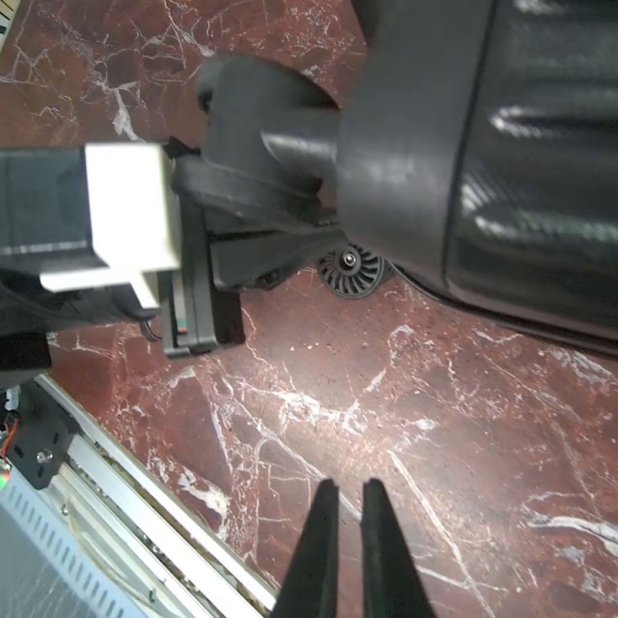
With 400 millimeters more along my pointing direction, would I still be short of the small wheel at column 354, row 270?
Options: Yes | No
No
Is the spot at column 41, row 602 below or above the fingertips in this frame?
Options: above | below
below
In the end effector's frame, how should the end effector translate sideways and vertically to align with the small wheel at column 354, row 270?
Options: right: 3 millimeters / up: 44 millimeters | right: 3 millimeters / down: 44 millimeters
right: 3 millimeters / down: 44 millimeters
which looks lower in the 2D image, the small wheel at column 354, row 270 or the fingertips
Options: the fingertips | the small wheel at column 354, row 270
the fingertips
